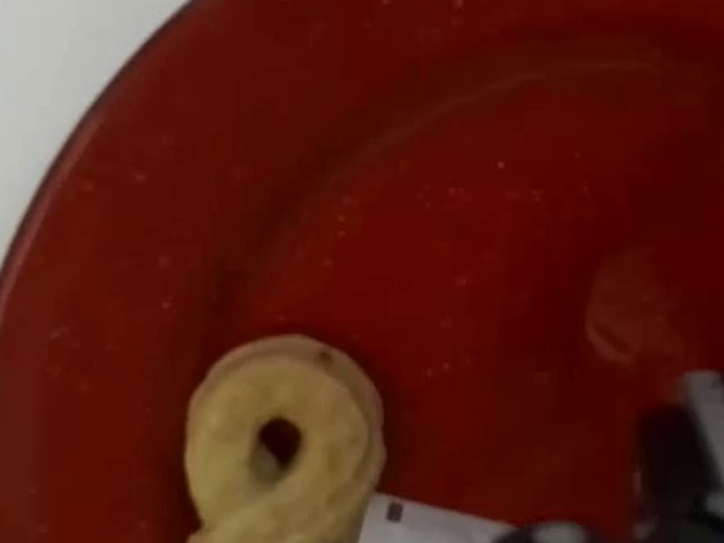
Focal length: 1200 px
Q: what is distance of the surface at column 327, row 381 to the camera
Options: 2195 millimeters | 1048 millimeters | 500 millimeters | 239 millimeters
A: 239 millimeters
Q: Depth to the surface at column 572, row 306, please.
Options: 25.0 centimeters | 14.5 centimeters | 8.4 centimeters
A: 25.0 centimeters
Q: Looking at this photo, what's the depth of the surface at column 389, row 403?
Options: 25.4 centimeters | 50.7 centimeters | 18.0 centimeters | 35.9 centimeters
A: 25.4 centimeters
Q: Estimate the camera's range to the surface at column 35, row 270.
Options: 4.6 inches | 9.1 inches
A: 9.1 inches
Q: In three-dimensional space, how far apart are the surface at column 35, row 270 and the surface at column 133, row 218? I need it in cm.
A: 2.0 centimeters.
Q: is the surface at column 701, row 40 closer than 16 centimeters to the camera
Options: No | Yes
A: No
